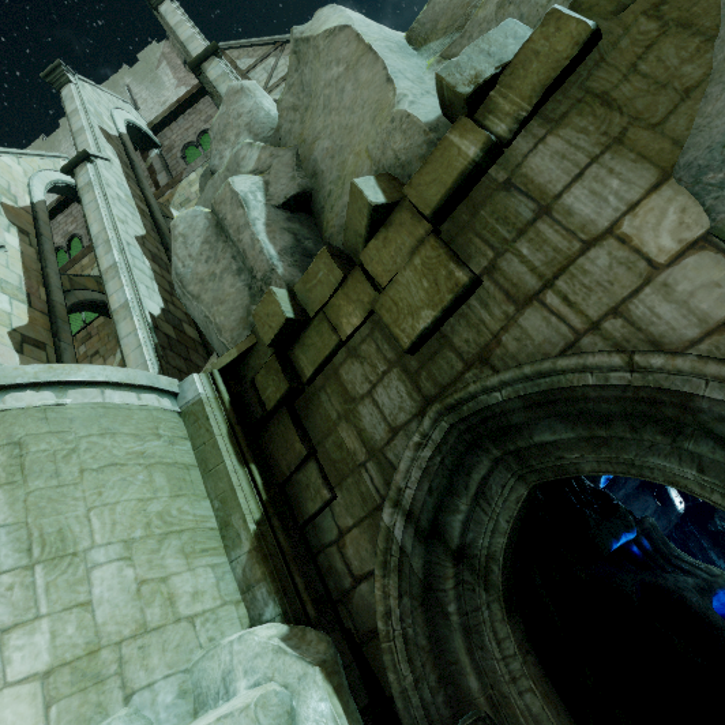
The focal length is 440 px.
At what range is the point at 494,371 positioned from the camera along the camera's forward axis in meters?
3.84

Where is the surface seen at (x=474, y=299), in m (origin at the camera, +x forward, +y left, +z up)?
(4.02, -1.01, 0.58)

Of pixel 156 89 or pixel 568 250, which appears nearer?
pixel 568 250

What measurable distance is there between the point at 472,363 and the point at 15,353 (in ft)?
39.2

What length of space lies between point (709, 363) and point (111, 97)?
23.1 meters

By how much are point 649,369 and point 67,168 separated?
13826 mm

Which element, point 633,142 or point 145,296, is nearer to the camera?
point 633,142

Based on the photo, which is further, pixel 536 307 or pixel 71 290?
pixel 71 290

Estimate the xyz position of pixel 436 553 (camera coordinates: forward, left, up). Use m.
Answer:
(4.35, -0.72, -1.90)

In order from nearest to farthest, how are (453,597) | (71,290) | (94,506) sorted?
(94,506), (453,597), (71,290)

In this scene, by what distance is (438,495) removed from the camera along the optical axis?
4.11 metres

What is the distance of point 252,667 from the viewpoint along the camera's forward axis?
3.45 m

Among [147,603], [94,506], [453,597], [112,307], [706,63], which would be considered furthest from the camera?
[112,307]

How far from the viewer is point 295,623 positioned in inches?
160

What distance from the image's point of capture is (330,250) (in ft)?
17.0

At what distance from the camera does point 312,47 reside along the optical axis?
21.7 ft

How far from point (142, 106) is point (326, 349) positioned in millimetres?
28302

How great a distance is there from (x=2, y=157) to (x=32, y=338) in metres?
9.54

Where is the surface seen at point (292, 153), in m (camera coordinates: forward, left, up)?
(6.81, 1.12, 3.28)

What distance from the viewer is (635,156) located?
131 inches

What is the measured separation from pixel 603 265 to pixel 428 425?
1907 mm

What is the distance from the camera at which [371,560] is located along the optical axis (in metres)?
4.47

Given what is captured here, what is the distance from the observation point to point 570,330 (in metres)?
3.49
